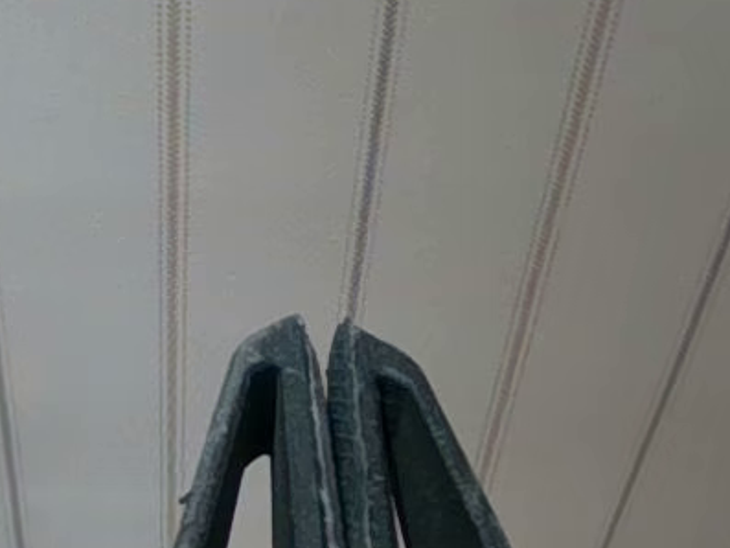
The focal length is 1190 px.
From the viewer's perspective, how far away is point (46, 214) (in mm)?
808

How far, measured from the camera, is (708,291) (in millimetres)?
906

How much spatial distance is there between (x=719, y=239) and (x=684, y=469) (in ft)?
0.824

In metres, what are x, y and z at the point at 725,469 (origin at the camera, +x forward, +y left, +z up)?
(1.042, -0.299, -0.167)

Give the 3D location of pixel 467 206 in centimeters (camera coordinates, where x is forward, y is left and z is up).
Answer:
(83.8, -6.6, 4.4)

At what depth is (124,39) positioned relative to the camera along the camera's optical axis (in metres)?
0.731

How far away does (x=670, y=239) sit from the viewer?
0.871m

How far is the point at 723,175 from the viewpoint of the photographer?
837mm

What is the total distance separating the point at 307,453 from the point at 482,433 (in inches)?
35.34

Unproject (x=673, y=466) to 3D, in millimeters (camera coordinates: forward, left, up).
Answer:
(1034, -255, -163)

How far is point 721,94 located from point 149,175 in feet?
1.198

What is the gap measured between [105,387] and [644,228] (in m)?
0.413

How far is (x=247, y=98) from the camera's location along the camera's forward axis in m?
0.767

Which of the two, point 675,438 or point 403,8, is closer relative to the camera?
point 403,8

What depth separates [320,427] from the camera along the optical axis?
0.353 feet

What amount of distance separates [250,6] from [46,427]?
1.312ft

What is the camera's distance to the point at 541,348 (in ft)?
3.060

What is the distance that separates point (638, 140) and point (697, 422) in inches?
11.46

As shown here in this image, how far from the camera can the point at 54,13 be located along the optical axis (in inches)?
28.16
